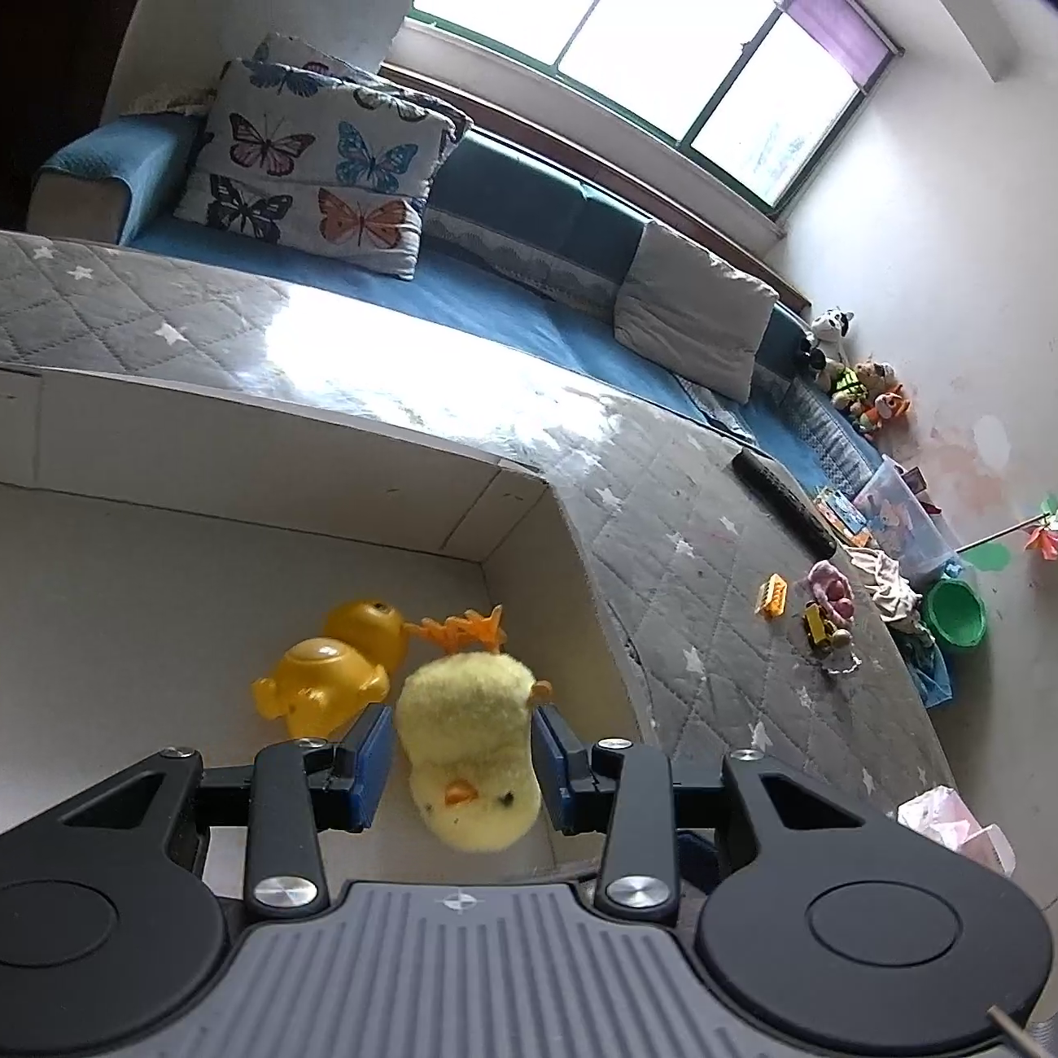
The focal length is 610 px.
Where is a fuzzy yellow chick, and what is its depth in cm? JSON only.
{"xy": [465, 706], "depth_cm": 20.7}
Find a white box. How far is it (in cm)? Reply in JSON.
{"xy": [76, 567], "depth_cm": 21.7}
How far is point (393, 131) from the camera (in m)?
1.168
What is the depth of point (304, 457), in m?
0.253
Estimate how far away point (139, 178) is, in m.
0.809
